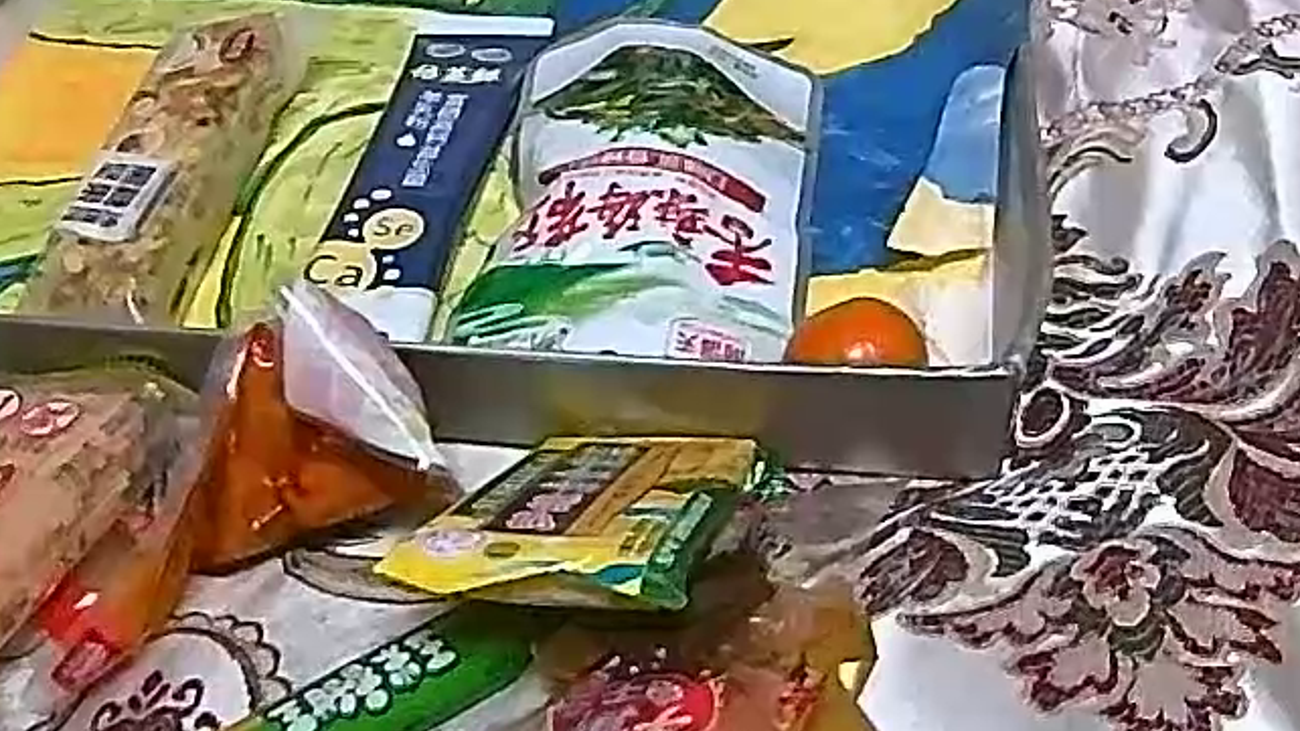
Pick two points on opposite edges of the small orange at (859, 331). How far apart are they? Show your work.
True size ≈ 2.9 cm
Edge pixels: (799, 330), (924, 334)
Apparent size = √((924 - 799)² + (334 - 330)²) = 125 px
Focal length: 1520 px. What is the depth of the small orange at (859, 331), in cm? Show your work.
Distance = focal length · true size / apparent size = 1520 · 2.9 / 125 = 35.3 cm
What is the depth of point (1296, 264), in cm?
33.2
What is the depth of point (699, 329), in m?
0.362
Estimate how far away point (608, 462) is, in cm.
32.4
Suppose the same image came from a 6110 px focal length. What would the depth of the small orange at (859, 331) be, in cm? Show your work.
Distance = focal length · true size / apparent size = 6110 · 2.9 / 125 = 141.8 cm
